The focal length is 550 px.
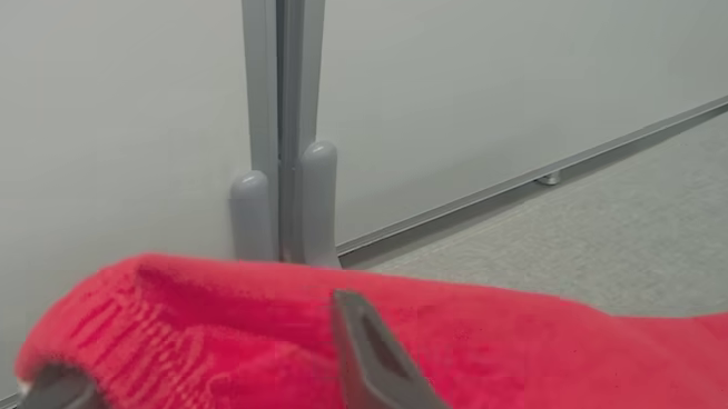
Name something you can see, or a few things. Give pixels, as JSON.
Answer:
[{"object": "ribbed waistband", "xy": [161, 366]}]

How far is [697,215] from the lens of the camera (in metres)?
0.30

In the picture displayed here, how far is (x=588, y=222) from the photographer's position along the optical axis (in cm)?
29.5

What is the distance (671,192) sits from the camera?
1.039 feet

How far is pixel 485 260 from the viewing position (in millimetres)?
274

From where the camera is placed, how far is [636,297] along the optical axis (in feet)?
0.84

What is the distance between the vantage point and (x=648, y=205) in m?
0.31
